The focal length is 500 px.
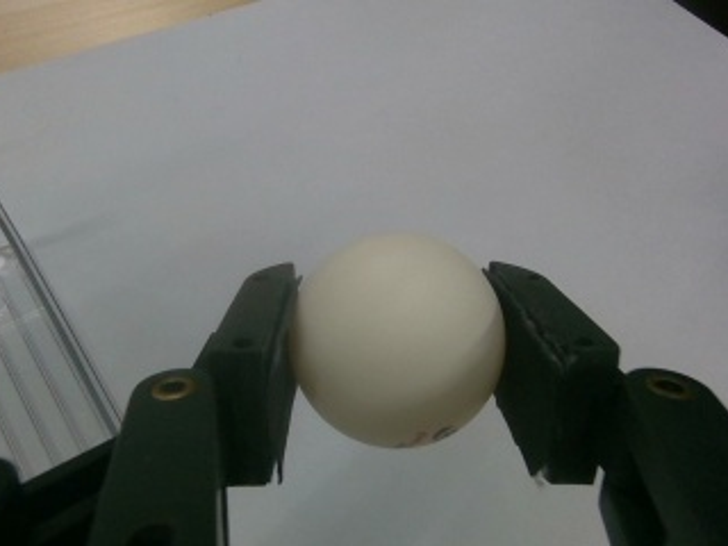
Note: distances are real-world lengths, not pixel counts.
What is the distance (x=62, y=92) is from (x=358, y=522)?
0.908ft

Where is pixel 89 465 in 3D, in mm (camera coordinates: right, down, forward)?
(-36, 25, 63)

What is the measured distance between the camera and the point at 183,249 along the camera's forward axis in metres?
0.244

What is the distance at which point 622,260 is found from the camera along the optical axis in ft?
0.992

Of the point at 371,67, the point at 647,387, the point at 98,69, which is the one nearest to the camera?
the point at 647,387

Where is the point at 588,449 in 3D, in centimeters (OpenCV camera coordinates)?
(3.3, 2.6, 7.4)

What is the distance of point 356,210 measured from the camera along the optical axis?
278 millimetres

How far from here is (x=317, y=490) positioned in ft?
0.665

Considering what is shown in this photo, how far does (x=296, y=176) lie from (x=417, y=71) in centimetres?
13.4

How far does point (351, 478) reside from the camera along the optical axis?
208mm

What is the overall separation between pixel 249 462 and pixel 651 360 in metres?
0.263

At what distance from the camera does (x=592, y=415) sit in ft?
0.237

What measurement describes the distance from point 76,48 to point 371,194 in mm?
214

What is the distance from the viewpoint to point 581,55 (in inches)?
15.88

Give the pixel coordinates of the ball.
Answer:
[396,340]

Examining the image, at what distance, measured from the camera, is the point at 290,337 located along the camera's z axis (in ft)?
0.293

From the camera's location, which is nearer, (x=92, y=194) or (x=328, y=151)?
(x=92, y=194)

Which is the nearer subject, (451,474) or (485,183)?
(451,474)
